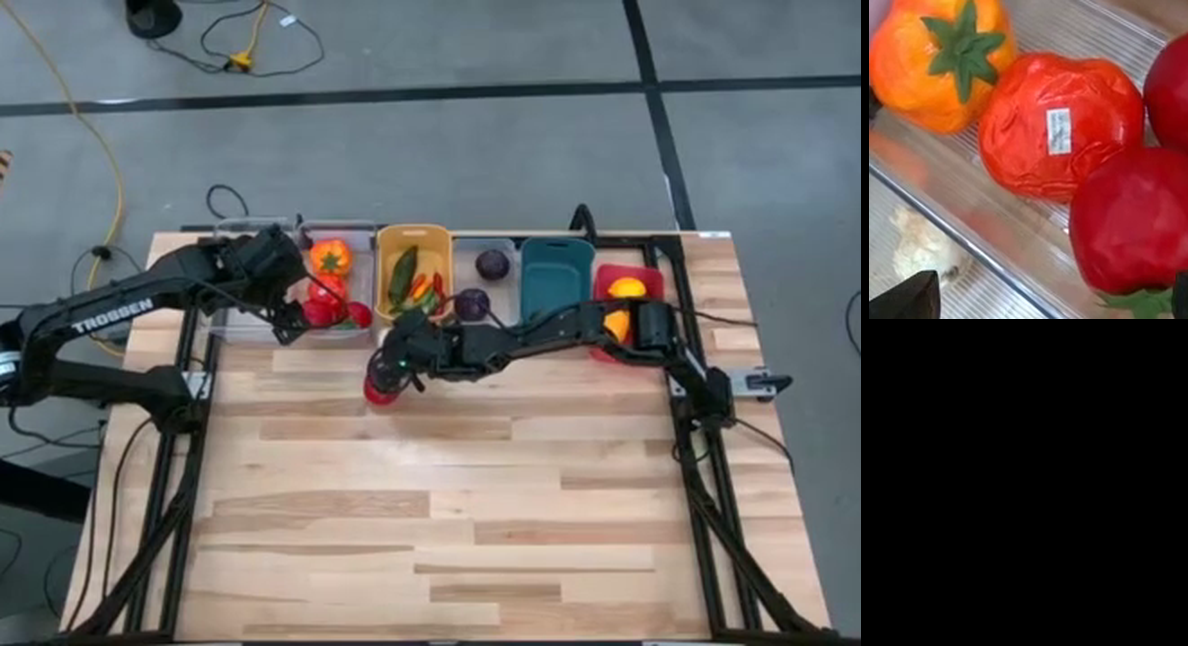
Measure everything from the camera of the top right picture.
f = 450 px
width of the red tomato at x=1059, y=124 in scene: 7.7 centimeters
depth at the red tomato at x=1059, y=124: 19.8 centimeters
